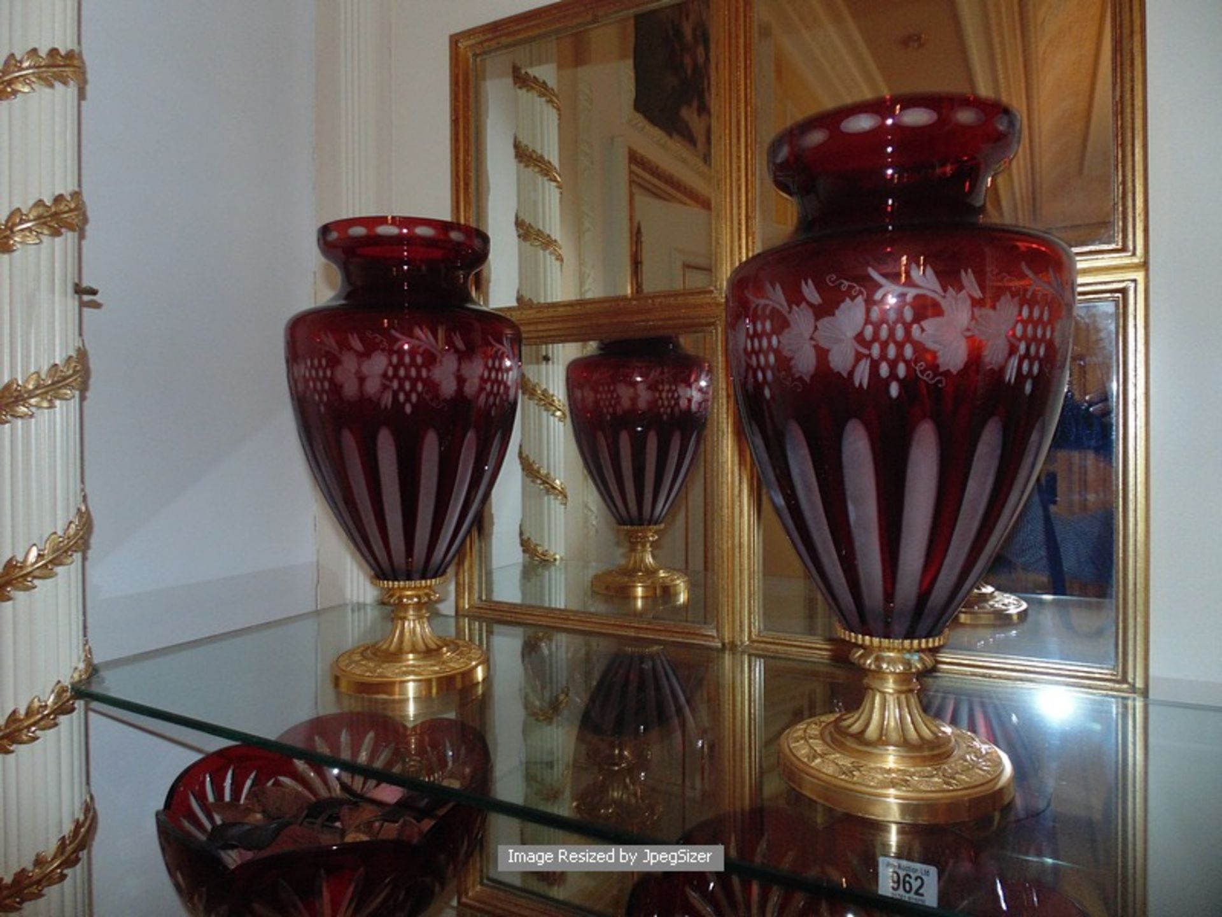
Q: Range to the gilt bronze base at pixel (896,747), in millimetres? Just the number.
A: 683
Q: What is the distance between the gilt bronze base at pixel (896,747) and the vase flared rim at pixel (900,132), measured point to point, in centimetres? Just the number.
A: 39.4
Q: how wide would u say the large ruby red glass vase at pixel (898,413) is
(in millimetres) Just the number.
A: 195
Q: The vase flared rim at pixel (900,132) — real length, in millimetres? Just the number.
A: 154
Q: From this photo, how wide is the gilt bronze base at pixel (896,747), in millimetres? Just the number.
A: 147
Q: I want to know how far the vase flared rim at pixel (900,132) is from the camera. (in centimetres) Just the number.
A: 62.7
